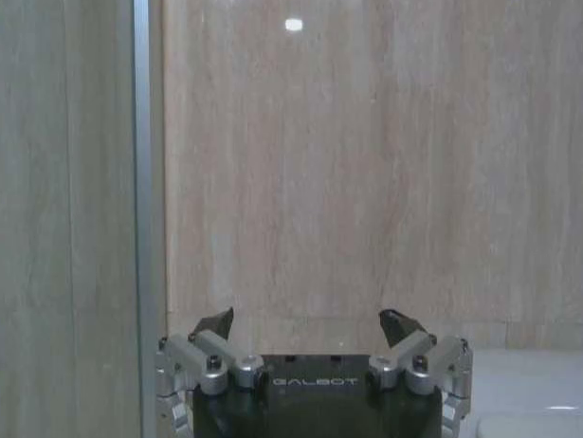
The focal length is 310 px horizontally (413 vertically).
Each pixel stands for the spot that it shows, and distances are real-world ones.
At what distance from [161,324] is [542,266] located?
1.923 ft

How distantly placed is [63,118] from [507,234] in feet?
2.25

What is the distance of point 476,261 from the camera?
46.9cm

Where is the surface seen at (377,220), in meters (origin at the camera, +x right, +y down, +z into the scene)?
(0.131, 0.002, 0.468)

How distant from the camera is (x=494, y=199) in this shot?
0.47 meters

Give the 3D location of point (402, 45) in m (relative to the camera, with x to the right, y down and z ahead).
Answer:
(0.170, -0.199, 0.470)

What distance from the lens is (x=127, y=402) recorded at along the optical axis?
1.464ft

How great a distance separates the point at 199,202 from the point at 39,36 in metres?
0.30

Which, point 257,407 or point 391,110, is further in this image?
point 391,110

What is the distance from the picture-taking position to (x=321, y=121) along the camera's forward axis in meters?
0.47

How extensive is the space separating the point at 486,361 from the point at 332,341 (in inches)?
7.85

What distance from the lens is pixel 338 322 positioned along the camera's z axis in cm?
46.2

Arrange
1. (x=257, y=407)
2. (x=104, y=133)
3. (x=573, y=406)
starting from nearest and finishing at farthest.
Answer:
(x=257, y=407), (x=573, y=406), (x=104, y=133)

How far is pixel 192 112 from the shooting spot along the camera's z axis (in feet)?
1.54

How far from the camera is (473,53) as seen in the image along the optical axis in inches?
18.47

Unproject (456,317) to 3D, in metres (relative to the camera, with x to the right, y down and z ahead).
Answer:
(0.253, 0.113, 0.467)

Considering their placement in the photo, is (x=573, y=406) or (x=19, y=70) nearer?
(x=573, y=406)

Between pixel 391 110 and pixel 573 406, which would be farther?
pixel 391 110

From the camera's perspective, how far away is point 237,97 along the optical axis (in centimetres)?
47.1

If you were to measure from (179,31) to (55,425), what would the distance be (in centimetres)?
48.4

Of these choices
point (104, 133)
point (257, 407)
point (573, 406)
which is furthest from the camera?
point (104, 133)

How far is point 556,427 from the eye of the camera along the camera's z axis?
24.8 centimetres

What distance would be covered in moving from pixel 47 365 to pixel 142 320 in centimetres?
16.4
